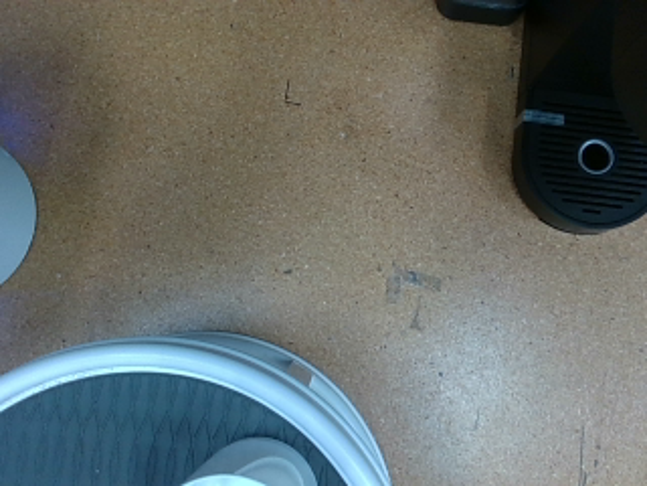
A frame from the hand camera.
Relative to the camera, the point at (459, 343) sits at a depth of 50.7 centimetres.
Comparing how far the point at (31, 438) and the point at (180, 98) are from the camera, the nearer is the point at (31, 438).
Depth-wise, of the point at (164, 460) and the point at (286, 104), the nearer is the point at (164, 460).
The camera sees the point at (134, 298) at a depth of 51.5 centimetres.
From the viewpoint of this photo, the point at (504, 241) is 51.9 centimetres away.
